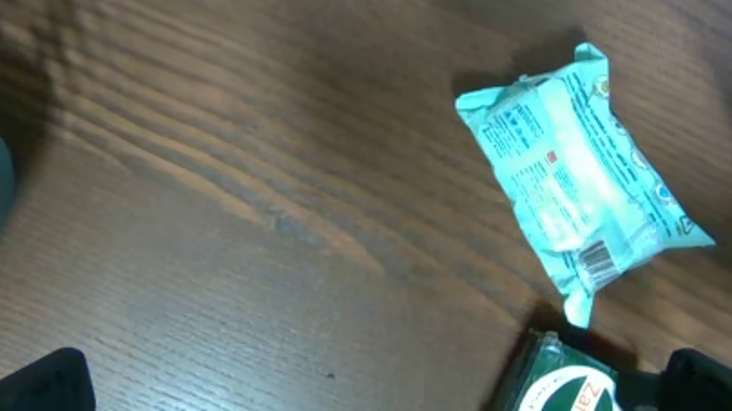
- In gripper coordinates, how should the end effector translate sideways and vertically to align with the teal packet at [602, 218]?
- The gripper should go 108 millimeters to the right and 65 millimeters down.
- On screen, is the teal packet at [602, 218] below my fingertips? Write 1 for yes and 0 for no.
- 0.
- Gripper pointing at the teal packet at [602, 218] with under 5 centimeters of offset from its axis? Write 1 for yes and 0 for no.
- 0
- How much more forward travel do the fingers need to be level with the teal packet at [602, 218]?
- Roughly 165 millimeters ahead of the tips.
